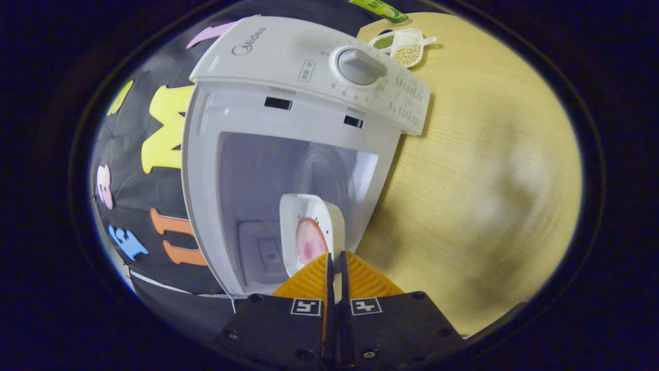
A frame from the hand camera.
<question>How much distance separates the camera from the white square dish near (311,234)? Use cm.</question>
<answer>17.9 cm</answer>
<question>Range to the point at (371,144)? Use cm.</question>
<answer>17.8 cm</answer>
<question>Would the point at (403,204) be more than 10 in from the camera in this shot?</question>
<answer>No</answer>
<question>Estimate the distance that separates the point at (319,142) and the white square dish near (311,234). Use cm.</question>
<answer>11.2 cm</answer>
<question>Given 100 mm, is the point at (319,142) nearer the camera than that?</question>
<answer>No</answer>
